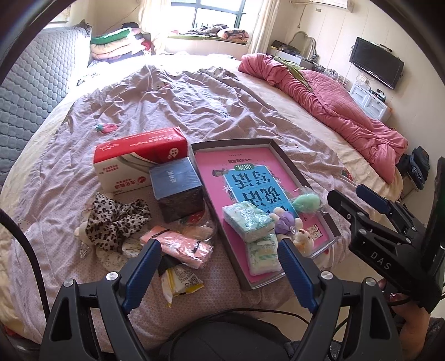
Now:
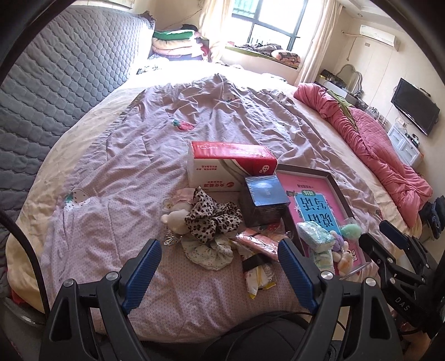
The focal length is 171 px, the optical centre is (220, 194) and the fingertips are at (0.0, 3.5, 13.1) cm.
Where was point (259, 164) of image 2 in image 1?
[164, 149]
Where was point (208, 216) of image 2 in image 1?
[105, 222]
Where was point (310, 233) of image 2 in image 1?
[236, 218]
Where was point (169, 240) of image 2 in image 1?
[84, 252]
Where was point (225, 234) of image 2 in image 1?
[131, 237]
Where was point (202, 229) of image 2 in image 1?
[103, 237]
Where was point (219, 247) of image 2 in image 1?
[125, 252]
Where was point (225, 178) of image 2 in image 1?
[134, 175]
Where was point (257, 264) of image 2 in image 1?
[167, 267]
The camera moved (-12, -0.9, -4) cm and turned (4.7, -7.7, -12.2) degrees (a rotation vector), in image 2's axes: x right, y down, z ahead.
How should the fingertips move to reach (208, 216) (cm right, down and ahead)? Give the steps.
Same point in image 1: (105, 222)
Lens distortion: too large to triangulate
Depth by eye ≈ 25.2 cm
Right of the camera = (x - centre x) * depth / focal length = (208 - 220) * 25.2 / 171 = -1.8 cm
Down from the camera = (y - centre y) * depth / focal length = (216 - 194) * 25.2 / 171 = 3.2 cm
Offset = (right, down, depth) - fingertips = (-1.8, 3.2, 25.2) - (0.0, 3.5, 13.1) = (-1.8, -0.3, 12.1) cm
Would the fingertips close on that exact spot? no
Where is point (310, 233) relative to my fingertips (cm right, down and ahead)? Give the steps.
Same point in image 1: (236, 218)
Lens distortion: too large to triangulate
Depth by eye ≈ 28.1 cm
Right of the camera ≈ 16.6 cm
Down from the camera ≈ 7.2 cm
Offset = (right, down, depth) - fingertips = (16.6, 7.2, 28.1) - (0.0, 3.5, 13.1) = (16.6, 3.7, 15.0) cm
Would the fingertips close on that exact spot? no
